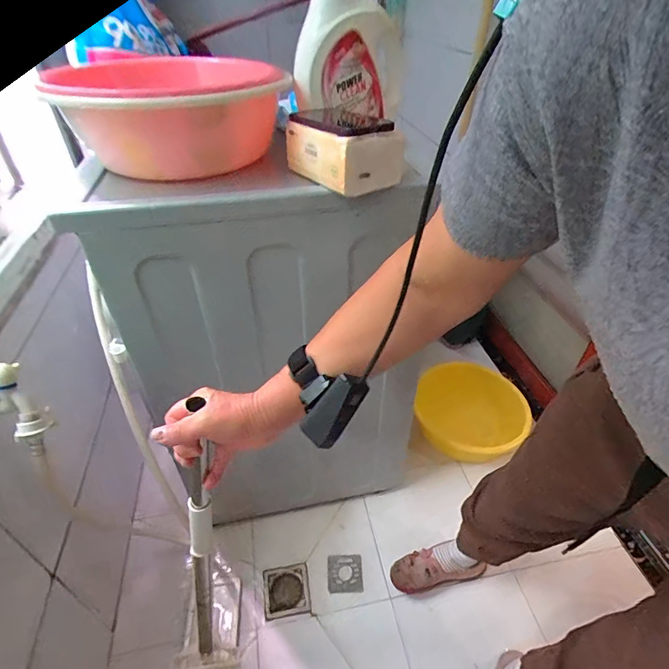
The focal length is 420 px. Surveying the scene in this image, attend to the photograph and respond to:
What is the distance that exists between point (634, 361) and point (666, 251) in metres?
0.058

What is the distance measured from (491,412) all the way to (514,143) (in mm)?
1013

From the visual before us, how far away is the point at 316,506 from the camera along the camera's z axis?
1108mm

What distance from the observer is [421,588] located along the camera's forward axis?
3.022 feet

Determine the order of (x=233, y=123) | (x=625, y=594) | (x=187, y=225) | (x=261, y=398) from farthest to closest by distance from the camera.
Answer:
(x=625, y=594) → (x=233, y=123) → (x=187, y=225) → (x=261, y=398)

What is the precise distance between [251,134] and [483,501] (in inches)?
31.03

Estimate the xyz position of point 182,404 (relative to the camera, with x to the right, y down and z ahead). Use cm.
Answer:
(-15.4, 7.1, 42.2)

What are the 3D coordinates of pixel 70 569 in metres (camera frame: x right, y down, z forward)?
(-0.517, 0.460, 0.817)

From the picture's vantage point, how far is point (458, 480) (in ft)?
3.765

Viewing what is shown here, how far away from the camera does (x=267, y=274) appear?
0.639 meters

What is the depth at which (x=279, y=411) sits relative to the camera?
0.420 m

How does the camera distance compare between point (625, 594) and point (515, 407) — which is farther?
point (515, 407)

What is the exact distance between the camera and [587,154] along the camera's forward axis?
0.192 metres

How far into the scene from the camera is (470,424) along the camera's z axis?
3.701 ft

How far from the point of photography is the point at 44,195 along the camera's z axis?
1139mm

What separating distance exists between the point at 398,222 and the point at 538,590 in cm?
88.2

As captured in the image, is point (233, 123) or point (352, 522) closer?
point (233, 123)

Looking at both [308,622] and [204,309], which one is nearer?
[204,309]

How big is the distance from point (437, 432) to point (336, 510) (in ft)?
1.125

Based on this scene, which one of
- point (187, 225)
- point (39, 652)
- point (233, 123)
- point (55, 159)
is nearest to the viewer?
point (187, 225)

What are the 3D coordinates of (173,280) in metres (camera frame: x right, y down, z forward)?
(-0.234, -0.078, 0.603)

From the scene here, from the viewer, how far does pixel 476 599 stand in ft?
3.089

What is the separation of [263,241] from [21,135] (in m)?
0.744
